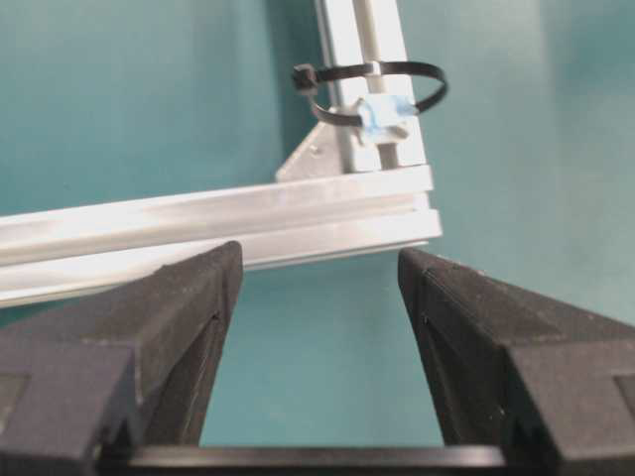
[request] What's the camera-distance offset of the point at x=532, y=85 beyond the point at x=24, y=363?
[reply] ~0.209 metres.
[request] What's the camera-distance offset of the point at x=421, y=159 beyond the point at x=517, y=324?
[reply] ~0.151 metres.
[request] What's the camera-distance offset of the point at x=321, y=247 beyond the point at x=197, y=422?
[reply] ~0.108 metres.
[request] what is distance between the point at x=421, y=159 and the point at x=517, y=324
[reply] ~0.158 metres.
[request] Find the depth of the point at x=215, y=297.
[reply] ~0.143 metres.
